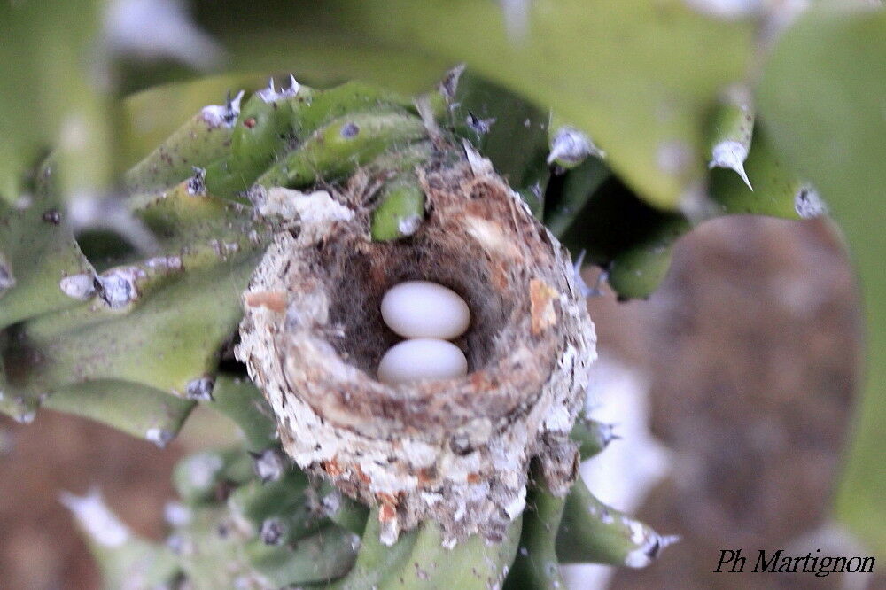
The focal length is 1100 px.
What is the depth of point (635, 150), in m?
0.093
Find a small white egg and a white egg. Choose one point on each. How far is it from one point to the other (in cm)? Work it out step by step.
Small white egg: at (422, 361), depth ≈ 15.3 cm
White egg: at (424, 311), depth ≈ 15.8 cm
Difference in the image plane ≈ 0.7 cm
Depth difference = 15.8 - 15.3 = 0.5 cm
Total distance = sqrt(difference in the image plane^2 + depth difference^2) = sqrt(0.7^2 + 0.5^2) = 0.9 cm
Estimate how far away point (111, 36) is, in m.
0.098
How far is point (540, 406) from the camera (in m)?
0.135
